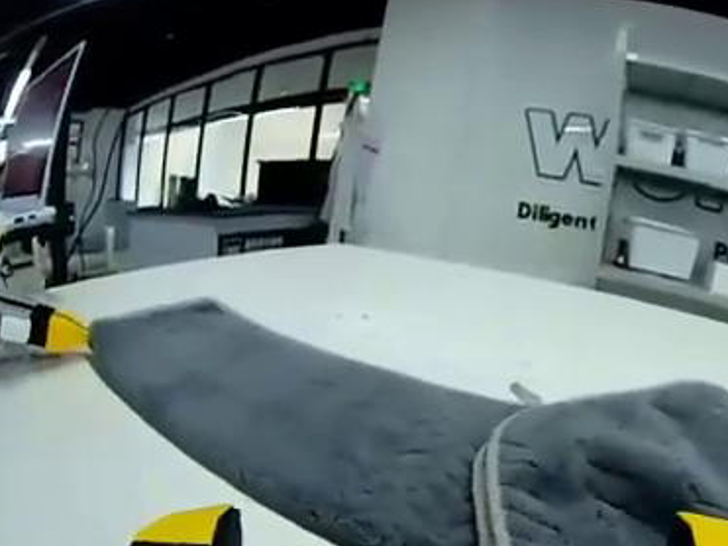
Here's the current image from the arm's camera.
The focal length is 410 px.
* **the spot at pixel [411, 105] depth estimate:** 273 cm
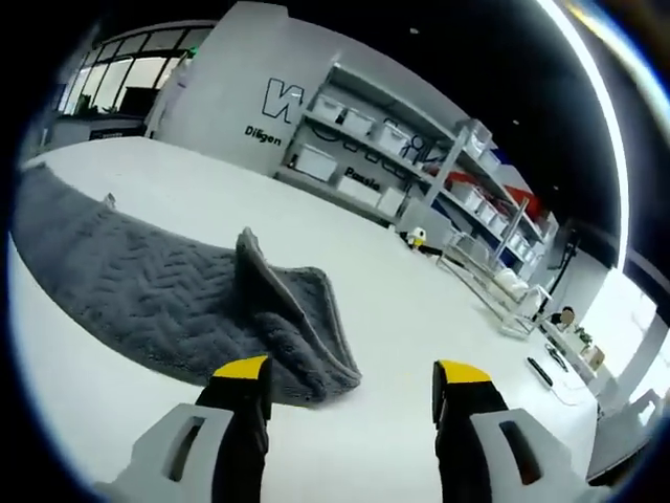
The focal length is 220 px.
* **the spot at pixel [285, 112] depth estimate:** 200 cm
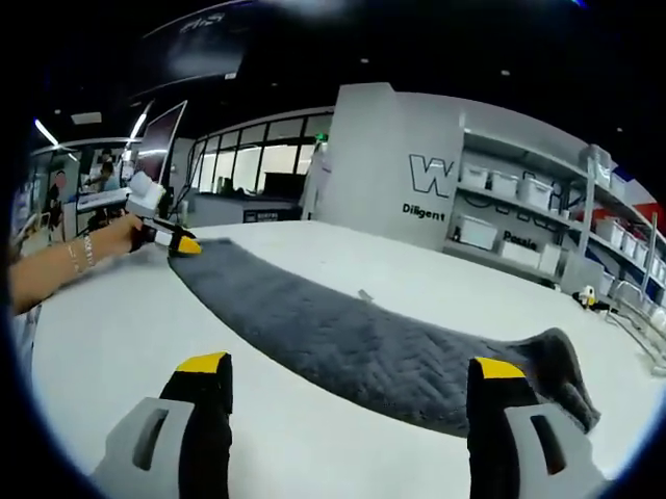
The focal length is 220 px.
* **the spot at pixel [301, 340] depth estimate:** 21 cm
